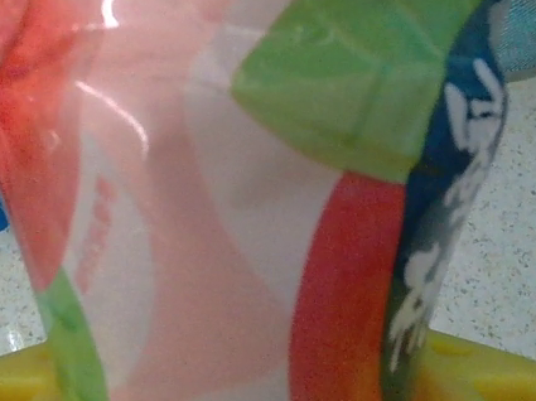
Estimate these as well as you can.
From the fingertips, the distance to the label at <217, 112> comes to 5.9 centimetres.
